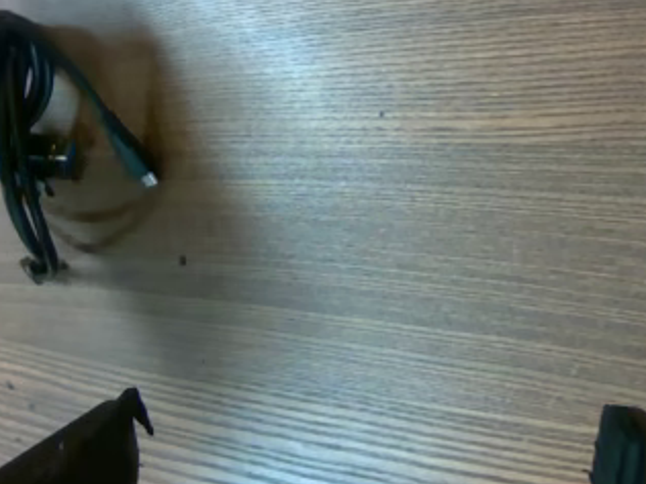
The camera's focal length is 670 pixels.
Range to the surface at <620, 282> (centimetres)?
25.5cm.

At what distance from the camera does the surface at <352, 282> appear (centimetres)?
31.6cm.

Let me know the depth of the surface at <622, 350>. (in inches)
10.2in.

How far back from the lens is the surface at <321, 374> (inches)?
13.1in.

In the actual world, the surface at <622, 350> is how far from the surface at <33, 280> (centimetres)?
33.6cm.

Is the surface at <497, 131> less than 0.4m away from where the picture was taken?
Yes.

